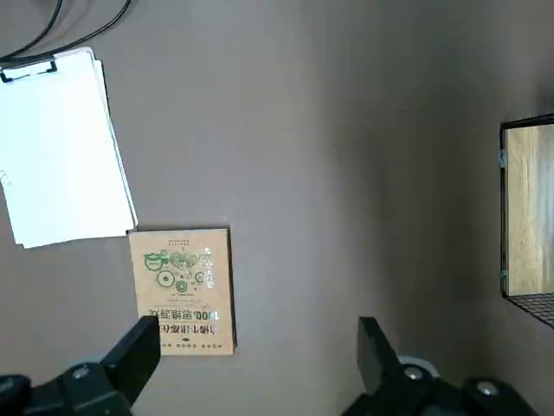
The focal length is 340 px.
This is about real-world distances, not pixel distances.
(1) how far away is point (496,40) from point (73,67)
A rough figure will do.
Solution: Around 69 centimeters.
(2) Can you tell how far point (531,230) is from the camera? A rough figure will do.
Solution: Around 56 centimeters.
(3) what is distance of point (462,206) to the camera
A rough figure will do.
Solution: Around 57 centimeters.
